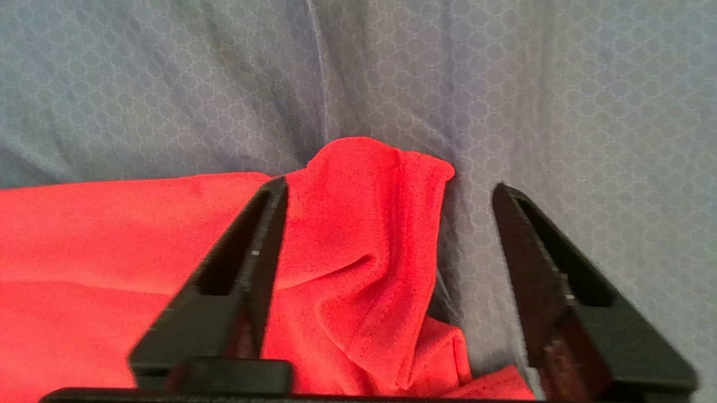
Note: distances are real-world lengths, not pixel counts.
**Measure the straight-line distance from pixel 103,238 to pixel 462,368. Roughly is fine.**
7 inches

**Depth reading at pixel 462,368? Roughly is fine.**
7 inches

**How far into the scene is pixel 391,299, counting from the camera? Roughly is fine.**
6 inches

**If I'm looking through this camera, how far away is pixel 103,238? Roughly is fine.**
6 inches

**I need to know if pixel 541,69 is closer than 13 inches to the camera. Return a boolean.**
True

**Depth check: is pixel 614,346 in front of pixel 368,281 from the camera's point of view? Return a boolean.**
True

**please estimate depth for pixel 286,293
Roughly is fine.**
6 inches

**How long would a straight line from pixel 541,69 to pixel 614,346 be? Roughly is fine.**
5 inches

